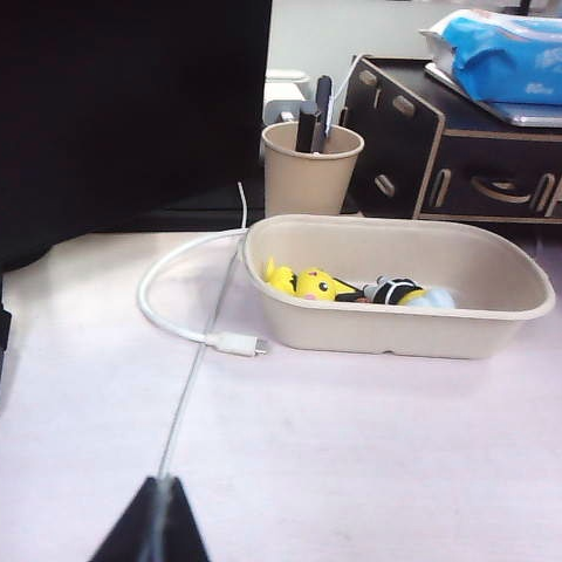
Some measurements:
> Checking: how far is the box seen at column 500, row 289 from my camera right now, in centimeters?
35.3 centimeters
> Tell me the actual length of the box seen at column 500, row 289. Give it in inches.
6.8 inches
